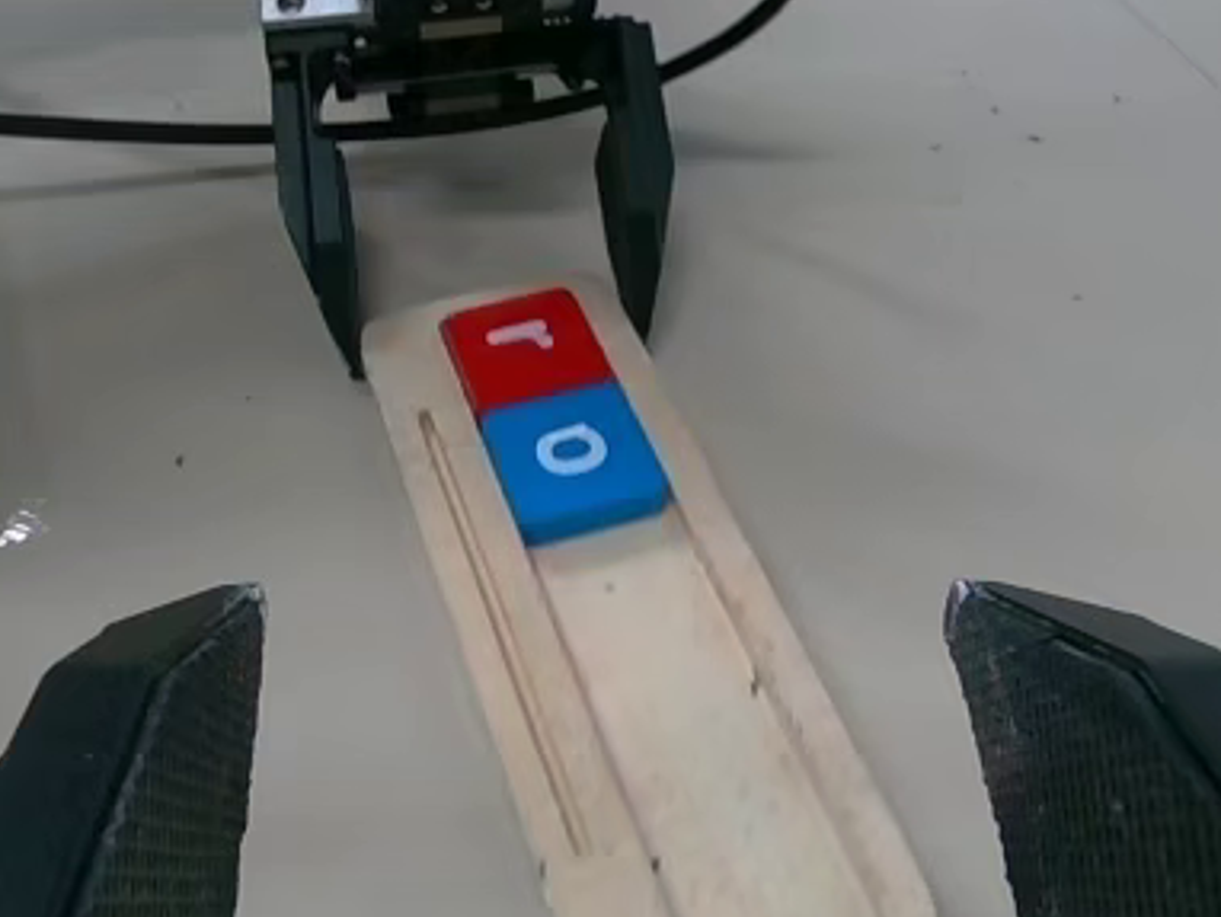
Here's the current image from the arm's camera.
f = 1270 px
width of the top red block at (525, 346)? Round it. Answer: 3 centimeters
